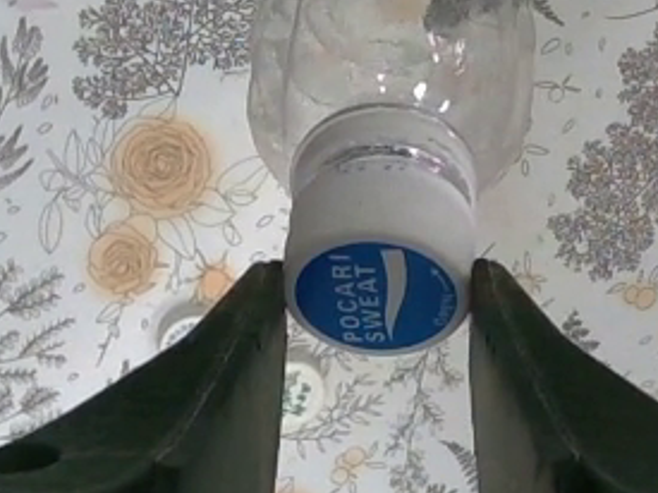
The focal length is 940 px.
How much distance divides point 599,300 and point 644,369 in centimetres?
4.3

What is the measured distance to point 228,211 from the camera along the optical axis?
38.8 cm

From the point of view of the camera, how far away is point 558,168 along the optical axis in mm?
404

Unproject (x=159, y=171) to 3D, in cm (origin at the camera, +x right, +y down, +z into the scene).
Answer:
(-6.7, -3.1, 38.0)

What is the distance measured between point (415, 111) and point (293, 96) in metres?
0.028

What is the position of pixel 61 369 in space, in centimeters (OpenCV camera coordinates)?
(-10.8, 4.9, 39.5)

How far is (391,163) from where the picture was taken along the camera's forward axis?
144mm

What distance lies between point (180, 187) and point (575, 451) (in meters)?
0.319

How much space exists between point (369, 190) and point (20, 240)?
0.270 m

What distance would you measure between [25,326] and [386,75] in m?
0.268

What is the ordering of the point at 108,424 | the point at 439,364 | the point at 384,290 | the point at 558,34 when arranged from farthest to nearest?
the point at 439,364 → the point at 558,34 → the point at 384,290 → the point at 108,424

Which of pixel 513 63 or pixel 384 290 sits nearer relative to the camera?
pixel 384 290

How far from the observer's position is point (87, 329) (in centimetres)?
39.2

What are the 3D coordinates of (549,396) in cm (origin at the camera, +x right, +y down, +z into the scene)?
(2.1, 1.4, 9.1)

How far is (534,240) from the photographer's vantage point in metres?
0.411

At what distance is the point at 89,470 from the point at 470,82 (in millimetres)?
113

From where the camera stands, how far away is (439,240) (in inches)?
5.39

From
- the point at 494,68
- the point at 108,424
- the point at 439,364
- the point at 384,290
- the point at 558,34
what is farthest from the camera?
the point at 439,364

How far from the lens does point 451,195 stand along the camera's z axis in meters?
0.145

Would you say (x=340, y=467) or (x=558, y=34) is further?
(x=340, y=467)

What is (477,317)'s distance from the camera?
0.382ft

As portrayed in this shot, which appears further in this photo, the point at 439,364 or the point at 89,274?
the point at 439,364

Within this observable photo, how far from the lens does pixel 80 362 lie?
0.395 metres
